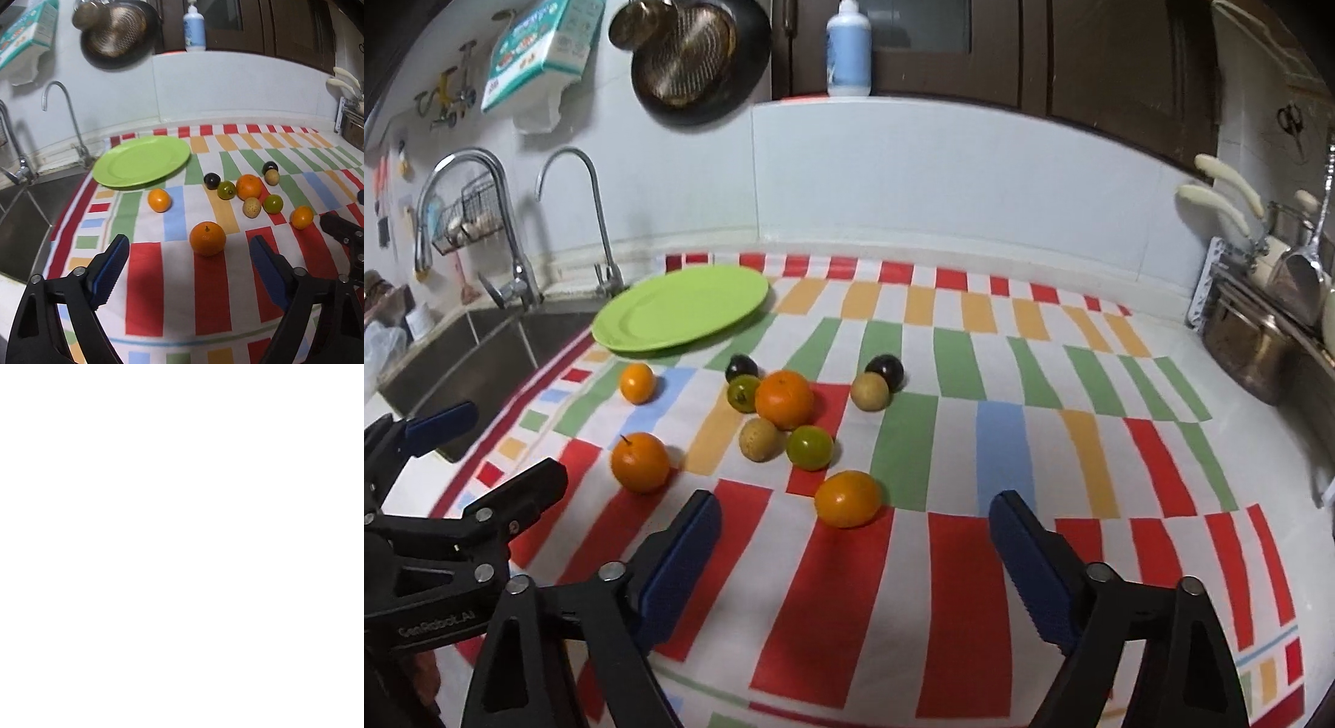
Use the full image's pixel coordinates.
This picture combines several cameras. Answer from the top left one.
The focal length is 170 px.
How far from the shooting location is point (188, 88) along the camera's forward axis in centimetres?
44.0

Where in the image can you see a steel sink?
[9, 224]

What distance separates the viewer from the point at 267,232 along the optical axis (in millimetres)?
196

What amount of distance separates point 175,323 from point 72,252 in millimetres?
171

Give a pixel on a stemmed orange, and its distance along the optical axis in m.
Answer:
[207, 238], 0.168 m

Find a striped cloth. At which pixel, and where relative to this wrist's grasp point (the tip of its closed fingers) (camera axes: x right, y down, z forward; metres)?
(146, 280), offset (-0.045, 0.066, 0.035)

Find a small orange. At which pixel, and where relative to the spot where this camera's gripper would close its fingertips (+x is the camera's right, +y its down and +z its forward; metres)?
[159,200], offset (-0.036, -0.015, 0.107)

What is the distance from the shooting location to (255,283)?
145mm

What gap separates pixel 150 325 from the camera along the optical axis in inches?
4.74

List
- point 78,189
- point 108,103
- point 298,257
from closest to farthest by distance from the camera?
point 298,257
point 78,189
point 108,103

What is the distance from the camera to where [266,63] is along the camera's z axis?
387 mm

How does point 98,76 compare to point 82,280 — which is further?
point 98,76

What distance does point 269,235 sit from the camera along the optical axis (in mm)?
190

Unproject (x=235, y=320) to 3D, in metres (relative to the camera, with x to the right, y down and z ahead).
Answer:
(0.049, 0.129, 0.116)

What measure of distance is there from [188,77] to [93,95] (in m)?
0.283

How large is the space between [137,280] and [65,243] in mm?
139

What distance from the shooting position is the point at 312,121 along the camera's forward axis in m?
0.481

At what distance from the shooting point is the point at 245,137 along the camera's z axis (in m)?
0.447

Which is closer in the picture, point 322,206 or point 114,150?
point 322,206

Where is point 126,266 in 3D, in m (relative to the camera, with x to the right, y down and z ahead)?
(-0.067, 0.099, 0.179)

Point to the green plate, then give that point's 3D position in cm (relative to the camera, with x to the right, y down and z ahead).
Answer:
[141, 161], at (-9.1, -4.6, 37.6)

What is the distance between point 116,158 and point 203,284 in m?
0.343
